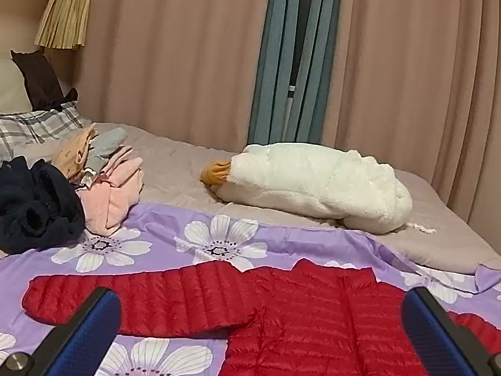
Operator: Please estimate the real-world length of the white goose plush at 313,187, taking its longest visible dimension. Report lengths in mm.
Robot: 561 mm
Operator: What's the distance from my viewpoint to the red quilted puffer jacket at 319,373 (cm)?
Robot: 42.5 cm
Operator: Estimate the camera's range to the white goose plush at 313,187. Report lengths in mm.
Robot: 869 mm
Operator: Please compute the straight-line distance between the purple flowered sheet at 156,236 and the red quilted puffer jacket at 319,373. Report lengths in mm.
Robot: 543 mm
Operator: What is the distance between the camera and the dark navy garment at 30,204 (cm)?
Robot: 61.8 cm
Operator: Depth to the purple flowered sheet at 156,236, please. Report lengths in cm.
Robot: 81.0 cm
